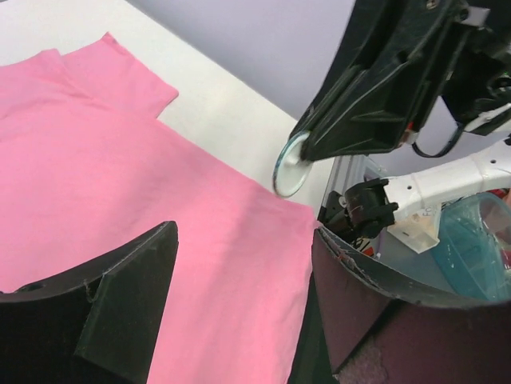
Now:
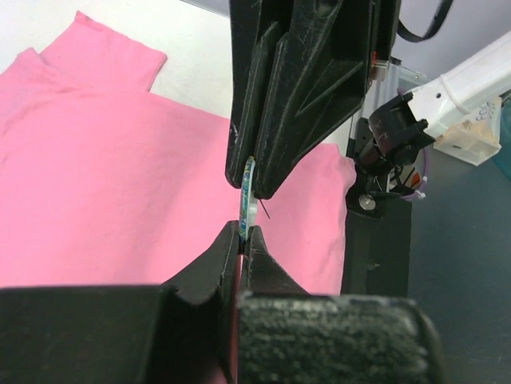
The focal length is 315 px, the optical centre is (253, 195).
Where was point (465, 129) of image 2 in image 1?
[414, 220]
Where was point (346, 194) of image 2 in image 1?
[314, 253]
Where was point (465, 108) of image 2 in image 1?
[425, 202]
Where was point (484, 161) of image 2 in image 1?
[424, 250]
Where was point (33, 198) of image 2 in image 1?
[17, 187]
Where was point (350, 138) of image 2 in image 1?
[322, 206]
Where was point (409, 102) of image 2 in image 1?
[384, 186]
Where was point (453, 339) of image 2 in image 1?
out of view
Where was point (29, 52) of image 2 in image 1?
[53, 52]
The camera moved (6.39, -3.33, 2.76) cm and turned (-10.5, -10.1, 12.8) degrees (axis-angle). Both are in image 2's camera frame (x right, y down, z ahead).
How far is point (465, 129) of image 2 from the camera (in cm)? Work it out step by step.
Match in image 1: (414, 220)
Lens distortion: small
Corrected for the turn = (414, 220) rotated by (10.5, 10.1, -12.8) degrees = (489, 114)
Disparity in x = 489 - 465 = 24 px
Pixels from centre = 489 - 253 = 236 px
Depth = (focal length · move right - pixels from centre · move ahead) / disparity = (315 · 6.39 - 236 · 2.76) / 24 = (2012.85 - 651.36) / 24 = 1361.49 / 24 = 56.7 cm
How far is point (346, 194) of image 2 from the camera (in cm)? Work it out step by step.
Match in image 1: (314, 253)
Lens distortion: small
Corrected for the turn = (314, 253) rotated by (10.5, 10.1, -12.8) degrees = (378, 175)
Disparity in x = 378 - 346 = 32 px
Pixels from centre = 378 - 253 = 125 px
Depth = (focal length · move right - pixels from centre · move ahead) / disparity = (315 · 6.39 - 125 · 2.76) / 32 = (2012.85 - 345) / 32 = 1667.85 / 32 = 52.1 cm
